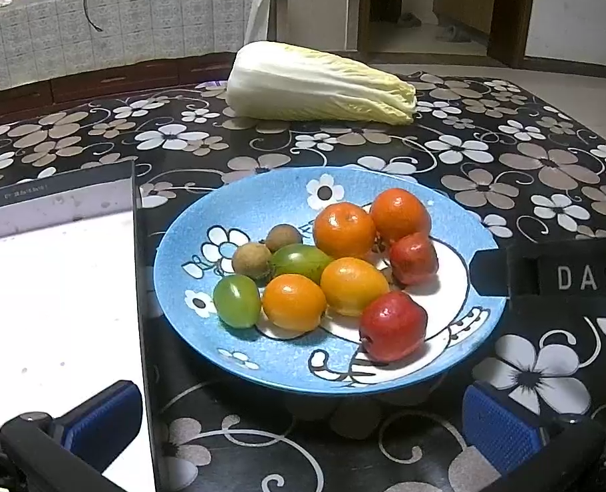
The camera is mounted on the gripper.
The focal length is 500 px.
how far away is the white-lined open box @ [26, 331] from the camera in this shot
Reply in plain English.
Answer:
The white-lined open box @ [26, 331] sits about 271 mm away.
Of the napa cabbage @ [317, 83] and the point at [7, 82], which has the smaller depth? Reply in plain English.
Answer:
the napa cabbage @ [317, 83]
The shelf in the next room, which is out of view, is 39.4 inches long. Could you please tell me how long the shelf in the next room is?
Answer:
The shelf in the next room is 39.4 inches long.
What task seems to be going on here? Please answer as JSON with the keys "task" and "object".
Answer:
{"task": "possibly picking up items with a gripper", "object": "small fruits or vegetables"}
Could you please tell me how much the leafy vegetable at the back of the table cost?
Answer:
I can't tell its price from the photo.
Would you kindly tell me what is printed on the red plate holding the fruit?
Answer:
The plate is blue, with flowers and other designs.
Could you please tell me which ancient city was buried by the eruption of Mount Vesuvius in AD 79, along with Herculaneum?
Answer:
Pompeii was buried by that eruption.
